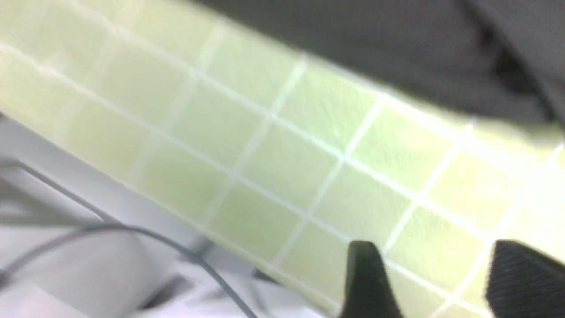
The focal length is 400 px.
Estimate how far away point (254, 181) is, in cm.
23.7
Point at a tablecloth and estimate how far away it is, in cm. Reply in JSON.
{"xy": [264, 154], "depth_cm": 23.5}
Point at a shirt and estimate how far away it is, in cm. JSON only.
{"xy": [397, 53], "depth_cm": 22.1}
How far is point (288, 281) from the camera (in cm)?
24.9
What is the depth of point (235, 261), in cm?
24.9
